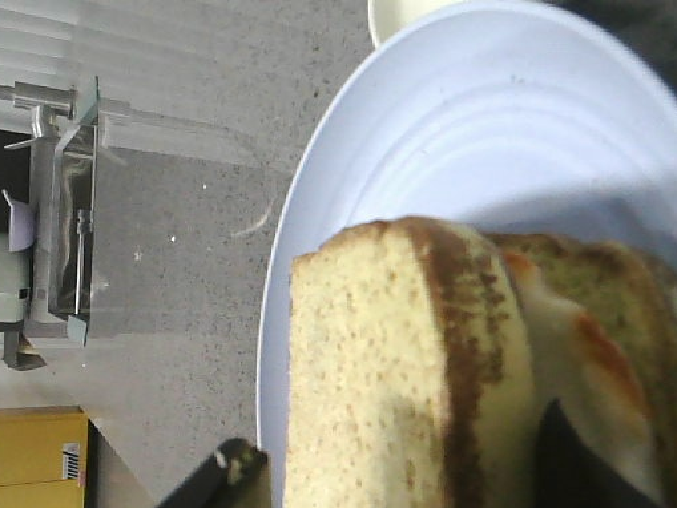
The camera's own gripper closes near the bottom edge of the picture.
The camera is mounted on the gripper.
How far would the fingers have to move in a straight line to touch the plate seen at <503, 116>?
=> 11.2 cm.
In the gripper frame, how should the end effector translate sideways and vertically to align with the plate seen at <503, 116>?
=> Right by 3.0 cm / up by 5.5 cm.
